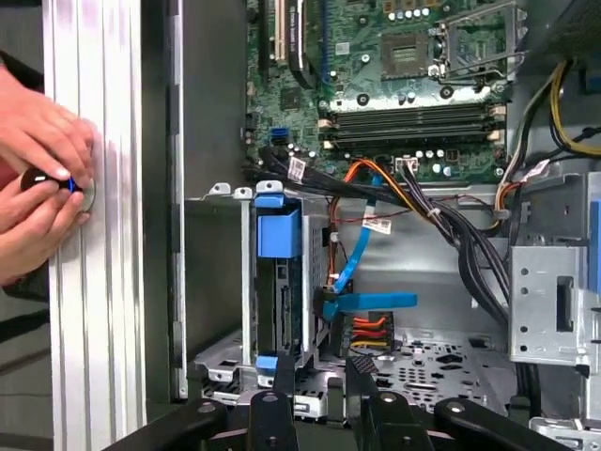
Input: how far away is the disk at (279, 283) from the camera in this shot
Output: 23.8 cm
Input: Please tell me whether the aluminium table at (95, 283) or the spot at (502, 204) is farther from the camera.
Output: the aluminium table at (95, 283)
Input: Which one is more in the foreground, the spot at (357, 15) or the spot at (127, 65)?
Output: the spot at (357, 15)
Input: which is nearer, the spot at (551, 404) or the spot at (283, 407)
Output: the spot at (283, 407)
